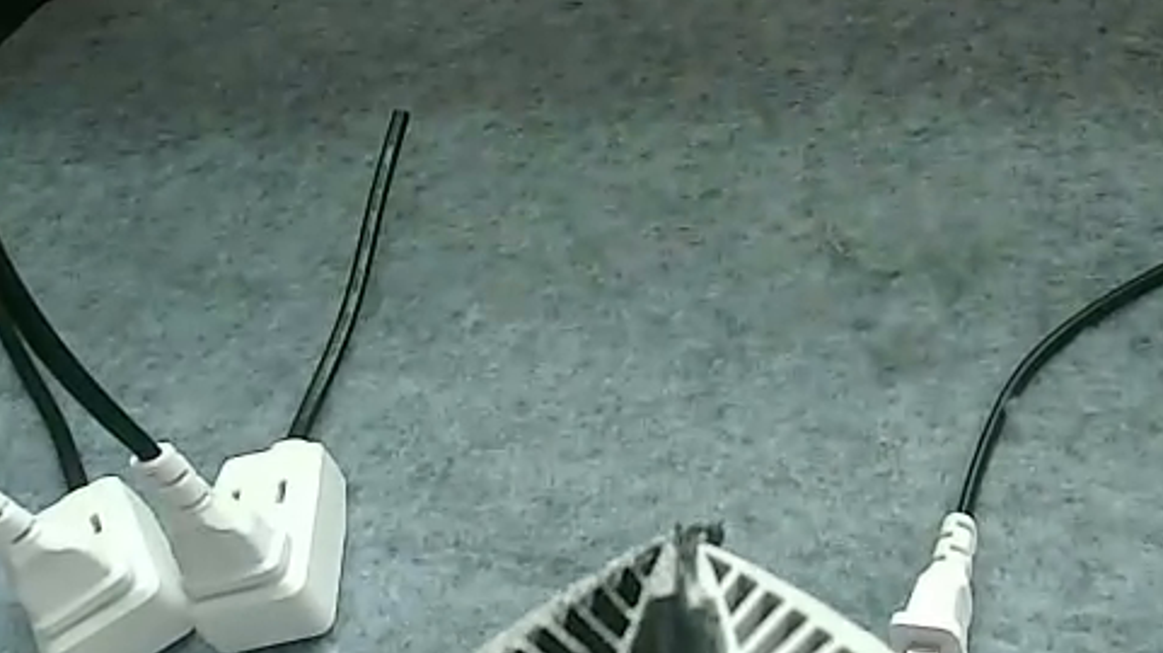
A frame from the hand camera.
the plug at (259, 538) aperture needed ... 0.040 meters.
